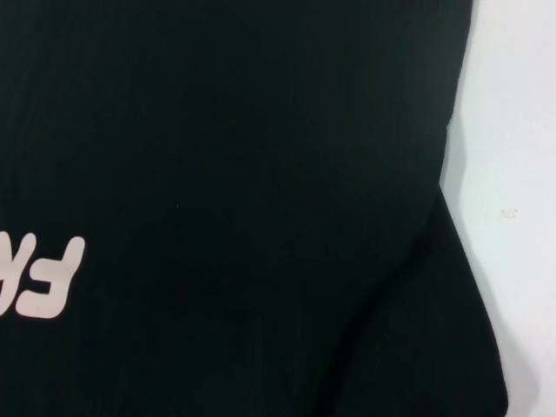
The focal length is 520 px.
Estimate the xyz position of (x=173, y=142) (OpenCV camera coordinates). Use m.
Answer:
(-0.063, -0.038, 0.299)

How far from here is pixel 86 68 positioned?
35.2cm

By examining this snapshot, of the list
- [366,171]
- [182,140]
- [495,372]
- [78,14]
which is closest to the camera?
[495,372]

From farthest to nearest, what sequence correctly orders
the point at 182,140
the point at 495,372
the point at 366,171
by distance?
1. the point at 182,140
2. the point at 366,171
3. the point at 495,372

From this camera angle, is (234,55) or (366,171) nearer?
(366,171)

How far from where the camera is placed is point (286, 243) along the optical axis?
0.249 meters

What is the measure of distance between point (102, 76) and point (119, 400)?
0.666ft

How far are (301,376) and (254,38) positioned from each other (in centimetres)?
19.2

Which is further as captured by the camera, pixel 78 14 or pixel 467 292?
pixel 78 14

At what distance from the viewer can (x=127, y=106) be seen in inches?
12.77

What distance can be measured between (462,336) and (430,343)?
0.012 metres

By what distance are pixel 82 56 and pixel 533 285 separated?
0.308 m

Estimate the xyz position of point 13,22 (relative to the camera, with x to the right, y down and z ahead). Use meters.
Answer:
(-0.206, -0.143, 0.406)

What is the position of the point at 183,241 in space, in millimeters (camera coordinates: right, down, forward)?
(-51, 17, 271)

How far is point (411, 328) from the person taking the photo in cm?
21.4

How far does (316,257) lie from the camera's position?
24.0cm

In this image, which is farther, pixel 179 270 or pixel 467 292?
pixel 179 270

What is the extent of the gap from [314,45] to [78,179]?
0.158 metres

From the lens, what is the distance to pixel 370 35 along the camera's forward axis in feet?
0.913

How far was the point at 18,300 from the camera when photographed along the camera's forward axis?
29.4cm

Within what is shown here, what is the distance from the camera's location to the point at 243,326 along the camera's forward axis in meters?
0.240

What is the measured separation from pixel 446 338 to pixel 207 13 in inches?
9.45

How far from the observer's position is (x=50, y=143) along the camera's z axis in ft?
1.103
